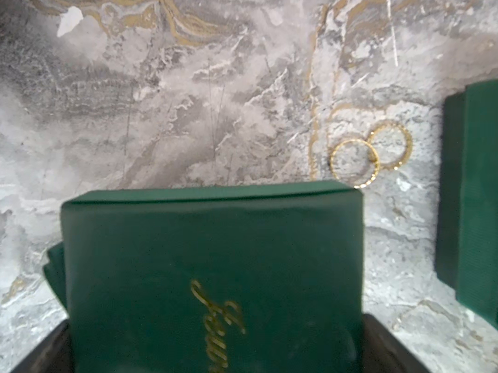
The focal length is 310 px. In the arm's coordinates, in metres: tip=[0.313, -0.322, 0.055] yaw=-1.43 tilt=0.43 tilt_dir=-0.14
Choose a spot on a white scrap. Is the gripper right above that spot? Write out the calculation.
White scrap: at (69, 19)
Spot straight below the gripper: (219, 331)
Error right in the image ≈ -0.053 m
Error up in the image ≈ 0.098 m
Image right, in the arm's axes = (cos(yaw), sin(yaw)) = (cos(-1.43), sin(-1.43)) = (0.140, -0.990)
Image up, in the arm's axes = (-sin(yaw), cos(yaw)) = (0.990, 0.140)
Move = error right * image right + error up * image up = -0.053 * (0.140, -0.990) + 0.098 * (0.990, 0.140) = (0.090, 0.066) m
Target = tip + move = (0.313, -0.322) + (0.090, 0.066) = (0.403, -0.256) m
Length of the move = sqrt(0.090^2 + 0.066^2) = 0.112 m
Lined up (within 0.02 m)? 0.112 >= 0.02, so no
